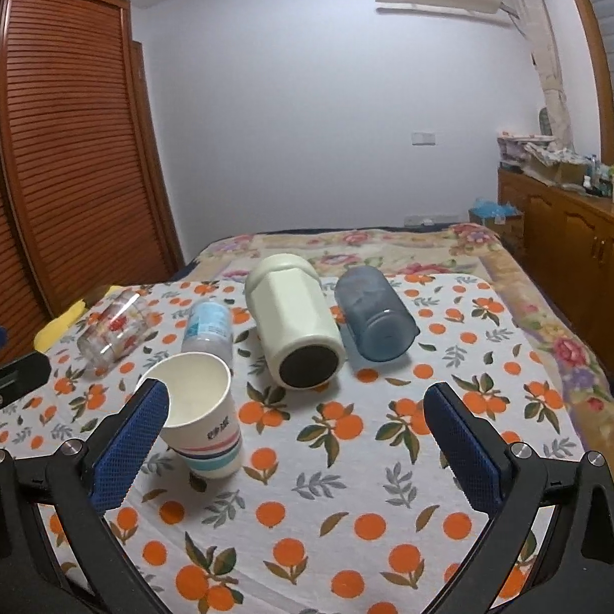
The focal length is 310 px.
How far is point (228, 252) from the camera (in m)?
1.367
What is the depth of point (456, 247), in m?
1.156
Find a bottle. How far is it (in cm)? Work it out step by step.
Pixel: (208, 333)
Edge pixels: (187, 324), (232, 337)
Apparent span = √((232 - 187)² + (337 - 324)²) = 47 px
True span ≈ 4.9 cm
Distance from the camera = focal length × true span / apparent span = 310 × 4.9 / 47 = 32.3 cm
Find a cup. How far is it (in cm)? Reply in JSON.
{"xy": [202, 426], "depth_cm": 16.8}
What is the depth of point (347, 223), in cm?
220.9
